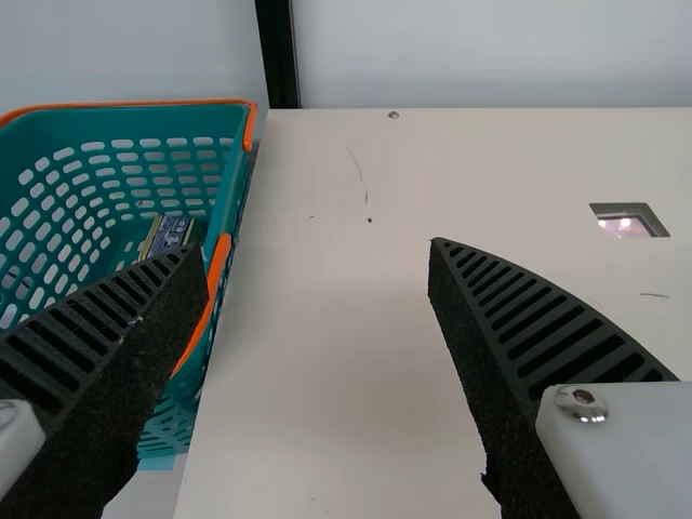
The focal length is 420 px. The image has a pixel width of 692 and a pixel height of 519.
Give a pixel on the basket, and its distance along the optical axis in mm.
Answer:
(108, 122), 508 mm

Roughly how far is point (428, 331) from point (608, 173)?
0.31 m

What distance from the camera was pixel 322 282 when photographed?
1.224 feet

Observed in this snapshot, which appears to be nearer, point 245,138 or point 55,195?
point 245,138

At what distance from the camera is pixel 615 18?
1.754 ft

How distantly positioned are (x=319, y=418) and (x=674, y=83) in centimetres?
67.4

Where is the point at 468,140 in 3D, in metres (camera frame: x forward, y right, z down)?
(0.518, 0.151, -0.139)

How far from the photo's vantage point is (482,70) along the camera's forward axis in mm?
582

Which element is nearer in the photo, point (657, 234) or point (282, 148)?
point (657, 234)

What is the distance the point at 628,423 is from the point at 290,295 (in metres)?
0.32

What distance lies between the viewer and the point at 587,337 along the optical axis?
0.09 m

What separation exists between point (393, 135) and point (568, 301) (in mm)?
455

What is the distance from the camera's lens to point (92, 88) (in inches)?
23.58

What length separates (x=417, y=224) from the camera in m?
0.42

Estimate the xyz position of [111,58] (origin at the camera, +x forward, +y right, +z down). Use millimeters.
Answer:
(570, -320, -264)

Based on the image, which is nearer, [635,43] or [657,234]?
[657,234]

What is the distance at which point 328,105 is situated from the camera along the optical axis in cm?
61.3

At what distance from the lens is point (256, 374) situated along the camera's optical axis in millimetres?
317
